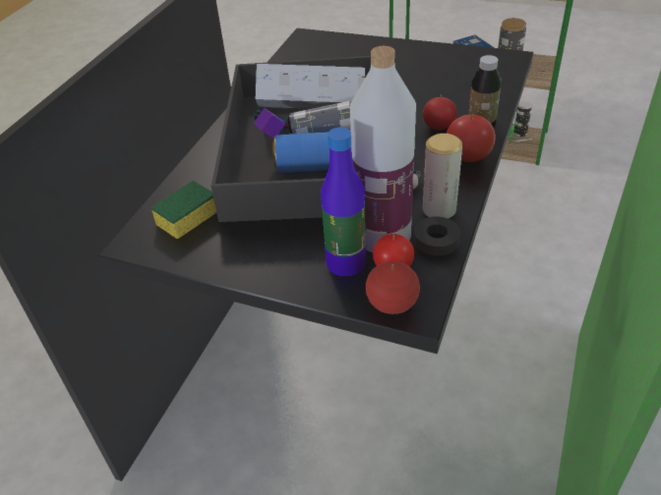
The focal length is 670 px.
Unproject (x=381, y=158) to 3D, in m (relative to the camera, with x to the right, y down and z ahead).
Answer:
(0.068, -0.120, 0.915)

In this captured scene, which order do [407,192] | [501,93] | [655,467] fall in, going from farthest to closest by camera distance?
[655,467] > [501,93] > [407,192]

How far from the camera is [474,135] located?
3.734 ft

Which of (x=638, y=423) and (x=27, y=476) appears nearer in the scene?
(x=638, y=423)

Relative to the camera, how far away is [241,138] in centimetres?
128.2

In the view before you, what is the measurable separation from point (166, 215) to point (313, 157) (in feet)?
0.875

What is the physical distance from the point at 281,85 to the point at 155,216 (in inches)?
13.89

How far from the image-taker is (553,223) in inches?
92.18

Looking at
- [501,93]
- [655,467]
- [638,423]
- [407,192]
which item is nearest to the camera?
[638,423]

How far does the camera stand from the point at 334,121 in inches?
47.25

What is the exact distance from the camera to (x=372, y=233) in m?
1.012

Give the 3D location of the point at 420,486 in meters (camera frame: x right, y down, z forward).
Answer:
(0.220, 0.587, 1.666)

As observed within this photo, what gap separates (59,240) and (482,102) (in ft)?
2.757

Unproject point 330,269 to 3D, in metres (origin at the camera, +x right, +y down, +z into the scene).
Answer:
(-0.001, 0.033, 1.012)

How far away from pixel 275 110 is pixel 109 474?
3.445ft

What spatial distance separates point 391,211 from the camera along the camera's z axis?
0.980 meters

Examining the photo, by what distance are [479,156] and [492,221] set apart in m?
1.246

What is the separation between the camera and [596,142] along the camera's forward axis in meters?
2.667

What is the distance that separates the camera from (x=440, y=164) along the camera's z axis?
3.302 feet

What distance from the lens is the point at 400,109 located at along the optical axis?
87.7cm

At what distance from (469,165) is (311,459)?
92.5 cm
